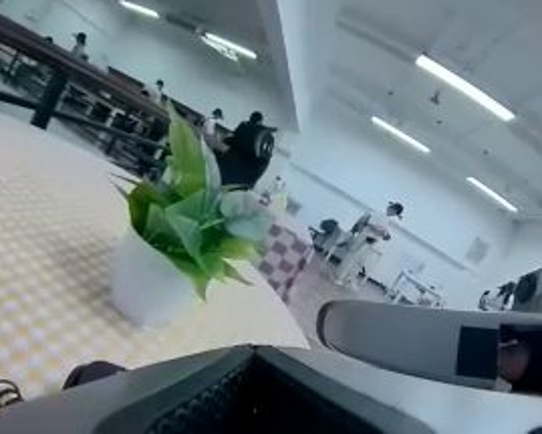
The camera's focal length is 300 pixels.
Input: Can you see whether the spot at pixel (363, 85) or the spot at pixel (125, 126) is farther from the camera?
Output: spot at pixel (363, 85)
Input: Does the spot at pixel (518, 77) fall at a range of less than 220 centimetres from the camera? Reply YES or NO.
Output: NO
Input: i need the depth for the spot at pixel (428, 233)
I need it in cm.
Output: 578
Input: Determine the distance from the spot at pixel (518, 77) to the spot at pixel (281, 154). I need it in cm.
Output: 411
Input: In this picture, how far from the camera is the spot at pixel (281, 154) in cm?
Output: 586
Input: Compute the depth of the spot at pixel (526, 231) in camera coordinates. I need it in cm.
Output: 553
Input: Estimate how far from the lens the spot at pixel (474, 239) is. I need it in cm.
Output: 574
